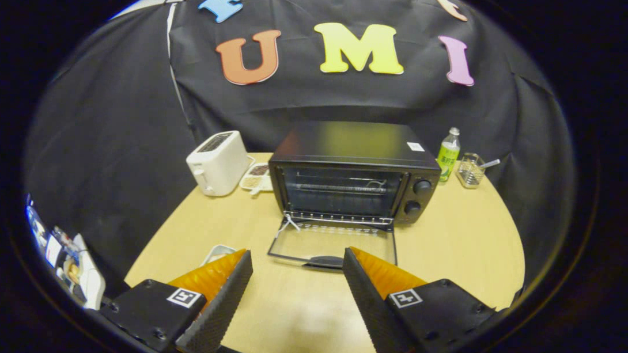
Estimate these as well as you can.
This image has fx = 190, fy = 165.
(1) State how much farther from the camera the white pop-up toaster at <217, 163> is than point <387, 224>.
Solution: That's about 10.3 centimeters.
(2) distance point <276, 209> and point <257, 91>
Solution: Somewhere around 58.3 centimeters.
(3) Please tell me the depth of the green-labelled bottle at <449, 155> as seen from the camera.
Solution: Looks like 44.4 centimeters.
(4) Could you estimate how far point <430, 272> is from the camera?
Solution: It's about 27.8 centimeters away.
(5) distance from the white pop-up toaster at <217, 163> to the green-labelled bottle at <449, 155>?
Solution: About 67.0 centimeters.
(6) Tell me how far into the scene point <257, 91> sits, measured from the camera.
Solution: Approximately 70.8 centimeters.
(7) Pick the farther one: point <196, 191> or point <292, 156>.
Solution: Point <196, 191>, it's more distant.
(8) What's the range from the camera to point <276, 209>?
Solution: The depth is 49.1 centimeters.
